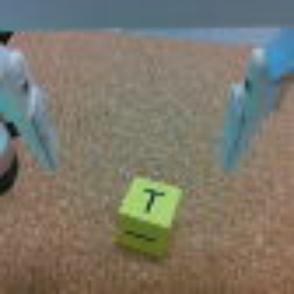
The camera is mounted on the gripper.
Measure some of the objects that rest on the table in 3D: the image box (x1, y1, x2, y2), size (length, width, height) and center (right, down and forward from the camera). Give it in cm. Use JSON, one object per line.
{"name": "yellow-green letter cube", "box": [119, 178, 182, 256], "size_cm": [6.9, 3.5, 3.6], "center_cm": [0.5, 3.8, 26.3]}

